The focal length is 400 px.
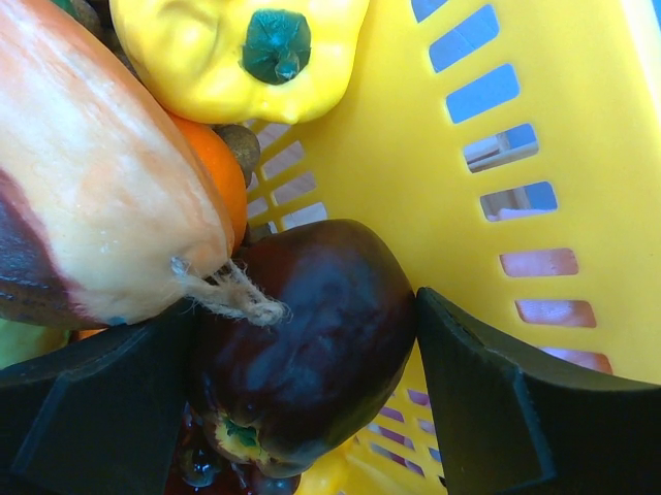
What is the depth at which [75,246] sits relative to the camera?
8.5cm

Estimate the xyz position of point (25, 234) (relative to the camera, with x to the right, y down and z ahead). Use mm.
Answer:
(-62, -2, 81)

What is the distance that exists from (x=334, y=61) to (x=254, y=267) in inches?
2.56

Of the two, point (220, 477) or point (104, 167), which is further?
point (220, 477)

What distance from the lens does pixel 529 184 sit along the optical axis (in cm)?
10.7

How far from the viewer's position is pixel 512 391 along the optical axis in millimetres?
59

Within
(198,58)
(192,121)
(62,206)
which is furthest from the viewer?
(192,121)

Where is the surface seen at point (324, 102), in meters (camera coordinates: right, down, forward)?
(-0.001, -0.045, 0.126)

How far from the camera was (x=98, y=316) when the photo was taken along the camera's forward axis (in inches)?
3.84

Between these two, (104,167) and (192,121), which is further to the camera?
(192,121)

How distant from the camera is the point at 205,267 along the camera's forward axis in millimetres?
103

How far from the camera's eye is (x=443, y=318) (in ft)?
0.361

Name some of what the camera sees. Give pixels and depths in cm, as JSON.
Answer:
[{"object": "yellow pepper", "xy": [237, 52], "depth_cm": 10.6}, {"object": "dark purple fruit", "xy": [310, 329], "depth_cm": 10.3}]

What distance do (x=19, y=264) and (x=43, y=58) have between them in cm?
4.2

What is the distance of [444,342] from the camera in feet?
0.307

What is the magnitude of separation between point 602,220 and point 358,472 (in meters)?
0.200

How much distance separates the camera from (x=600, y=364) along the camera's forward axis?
10.9 cm

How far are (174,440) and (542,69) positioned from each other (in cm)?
12.9
